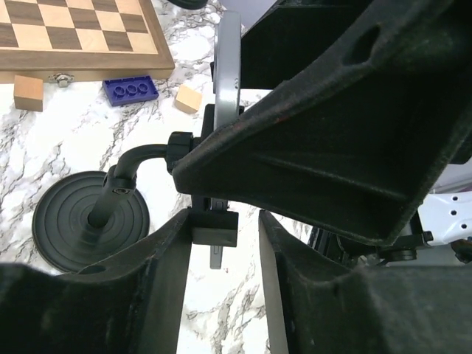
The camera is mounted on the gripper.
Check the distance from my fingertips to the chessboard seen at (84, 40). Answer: Around 324 millimeters to the chessboard seen at (84, 40).
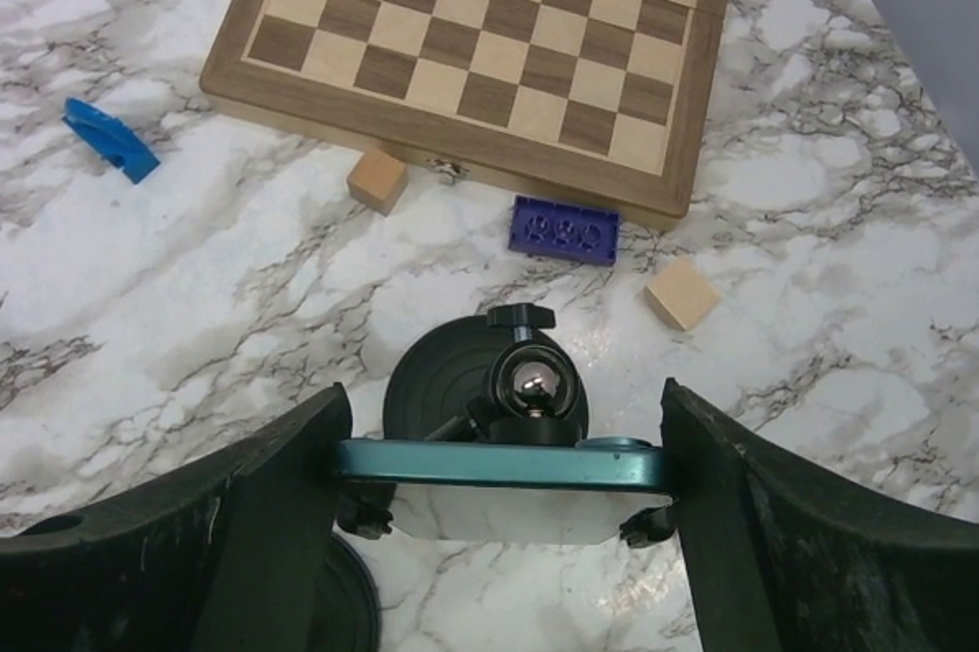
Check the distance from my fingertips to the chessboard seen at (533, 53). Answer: Around 302 millimeters to the chessboard seen at (533, 53).
